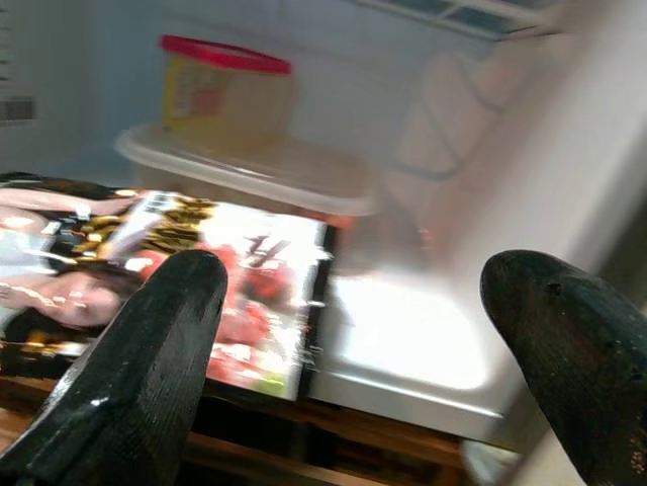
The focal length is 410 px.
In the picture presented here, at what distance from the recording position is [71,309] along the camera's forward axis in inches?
6.68

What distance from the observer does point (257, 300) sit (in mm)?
184

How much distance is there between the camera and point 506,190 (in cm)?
26.8

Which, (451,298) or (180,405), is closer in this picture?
(180,405)

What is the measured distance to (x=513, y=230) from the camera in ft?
0.806

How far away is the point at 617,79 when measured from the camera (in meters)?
0.190

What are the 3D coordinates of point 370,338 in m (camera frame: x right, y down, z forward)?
(0.025, 0.053, 0.216)

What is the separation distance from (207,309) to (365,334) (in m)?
0.147

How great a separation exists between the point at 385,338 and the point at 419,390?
0.100 ft

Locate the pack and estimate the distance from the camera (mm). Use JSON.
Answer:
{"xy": [265, 294], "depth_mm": 186}

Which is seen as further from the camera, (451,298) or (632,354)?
(451,298)

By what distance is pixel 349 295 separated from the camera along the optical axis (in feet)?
0.808

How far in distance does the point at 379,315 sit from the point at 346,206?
0.070 metres

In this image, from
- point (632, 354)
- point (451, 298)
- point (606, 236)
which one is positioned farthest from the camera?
point (451, 298)

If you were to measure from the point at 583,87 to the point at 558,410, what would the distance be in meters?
0.201

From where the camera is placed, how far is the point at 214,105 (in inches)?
11.08

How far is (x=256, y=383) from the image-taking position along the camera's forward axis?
173mm

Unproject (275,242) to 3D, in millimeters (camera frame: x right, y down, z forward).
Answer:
(-24, 2, 202)
